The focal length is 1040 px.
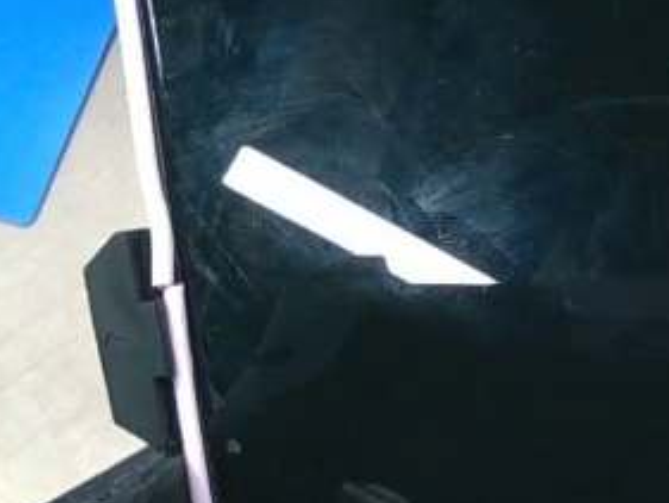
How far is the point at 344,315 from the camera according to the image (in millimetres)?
130

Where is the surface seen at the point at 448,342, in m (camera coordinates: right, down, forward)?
(0.014, 0.011, 0.126)

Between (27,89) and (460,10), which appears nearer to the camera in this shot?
(460,10)

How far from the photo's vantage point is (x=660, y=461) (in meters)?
0.12

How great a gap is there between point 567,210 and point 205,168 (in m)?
0.04

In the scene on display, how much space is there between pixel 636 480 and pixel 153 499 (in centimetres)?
5.8

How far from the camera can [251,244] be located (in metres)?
0.13

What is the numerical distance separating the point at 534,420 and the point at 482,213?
0.03 m

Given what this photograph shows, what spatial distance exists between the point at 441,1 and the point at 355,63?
0.01 meters

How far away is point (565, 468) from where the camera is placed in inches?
4.85

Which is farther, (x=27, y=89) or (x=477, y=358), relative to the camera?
(x=27, y=89)

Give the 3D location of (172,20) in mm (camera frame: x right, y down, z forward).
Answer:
(-19, -28, 134)

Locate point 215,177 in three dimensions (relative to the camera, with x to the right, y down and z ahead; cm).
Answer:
(-1.4, -0.9, 13.3)

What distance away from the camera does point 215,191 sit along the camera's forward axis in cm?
13.3

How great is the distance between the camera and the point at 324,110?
0.13m

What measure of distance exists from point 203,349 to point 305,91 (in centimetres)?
3.5

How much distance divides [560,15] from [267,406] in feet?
0.20

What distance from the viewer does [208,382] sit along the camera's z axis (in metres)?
0.14

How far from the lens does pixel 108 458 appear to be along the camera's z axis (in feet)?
1.54

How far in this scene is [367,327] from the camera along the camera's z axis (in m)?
0.13
